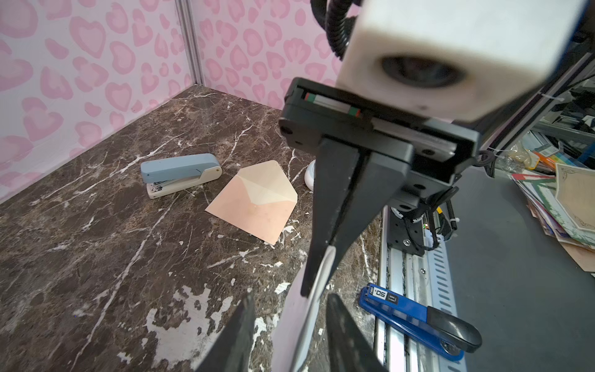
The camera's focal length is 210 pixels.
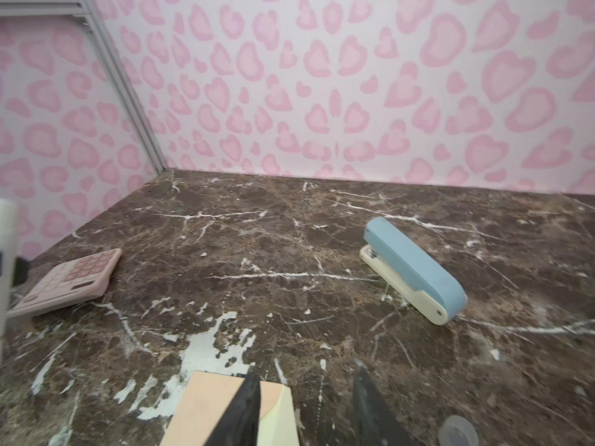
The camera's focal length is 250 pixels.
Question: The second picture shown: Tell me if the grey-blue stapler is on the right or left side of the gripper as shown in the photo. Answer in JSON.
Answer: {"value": "right"}

